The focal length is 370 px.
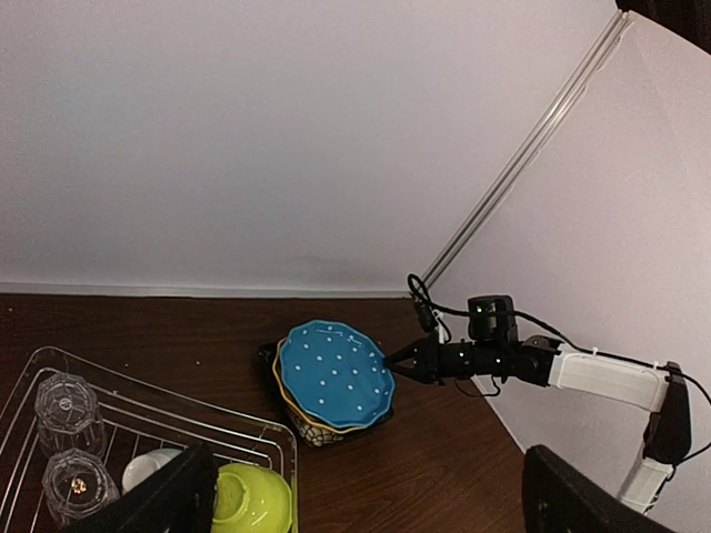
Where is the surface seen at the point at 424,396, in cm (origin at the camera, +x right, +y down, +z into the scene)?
(12.1, 24.1, 72.2)

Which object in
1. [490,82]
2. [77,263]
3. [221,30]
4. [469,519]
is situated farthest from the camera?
[490,82]

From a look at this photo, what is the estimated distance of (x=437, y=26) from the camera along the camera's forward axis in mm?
490

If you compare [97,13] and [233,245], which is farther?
[233,245]

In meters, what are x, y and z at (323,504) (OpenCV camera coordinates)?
(-0.056, 0.311, 0.446)

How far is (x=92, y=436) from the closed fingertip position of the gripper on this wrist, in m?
0.347

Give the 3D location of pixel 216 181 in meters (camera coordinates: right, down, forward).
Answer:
(-0.221, -0.143, 0.514)

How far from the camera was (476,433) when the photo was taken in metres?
0.712

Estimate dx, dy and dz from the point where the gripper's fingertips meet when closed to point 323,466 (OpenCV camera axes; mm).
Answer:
(-61, 222, 401)

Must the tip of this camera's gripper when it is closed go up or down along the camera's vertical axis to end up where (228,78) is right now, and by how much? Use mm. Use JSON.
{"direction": "up", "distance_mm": 310}

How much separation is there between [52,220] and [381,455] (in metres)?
0.620

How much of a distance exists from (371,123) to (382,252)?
33.5cm

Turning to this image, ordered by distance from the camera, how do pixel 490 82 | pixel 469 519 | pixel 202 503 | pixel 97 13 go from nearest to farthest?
pixel 202 503 < pixel 97 13 < pixel 469 519 < pixel 490 82

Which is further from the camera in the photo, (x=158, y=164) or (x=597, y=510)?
(x=158, y=164)

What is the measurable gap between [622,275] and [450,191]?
42.9 centimetres

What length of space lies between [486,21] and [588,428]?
83.8 centimetres

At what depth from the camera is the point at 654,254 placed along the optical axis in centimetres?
61.5

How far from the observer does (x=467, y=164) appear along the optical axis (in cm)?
77.3

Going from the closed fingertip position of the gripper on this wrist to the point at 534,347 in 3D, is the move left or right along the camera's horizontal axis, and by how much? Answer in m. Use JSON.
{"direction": "right", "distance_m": 0.240}

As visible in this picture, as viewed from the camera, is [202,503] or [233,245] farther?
[233,245]

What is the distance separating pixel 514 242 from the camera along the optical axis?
85.9 centimetres

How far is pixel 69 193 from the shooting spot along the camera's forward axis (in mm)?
393

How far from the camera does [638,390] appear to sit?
39.3cm

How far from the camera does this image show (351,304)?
0.830 m

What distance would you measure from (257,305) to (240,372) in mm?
161

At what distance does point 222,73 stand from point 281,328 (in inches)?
17.28

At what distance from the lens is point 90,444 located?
10.93 inches
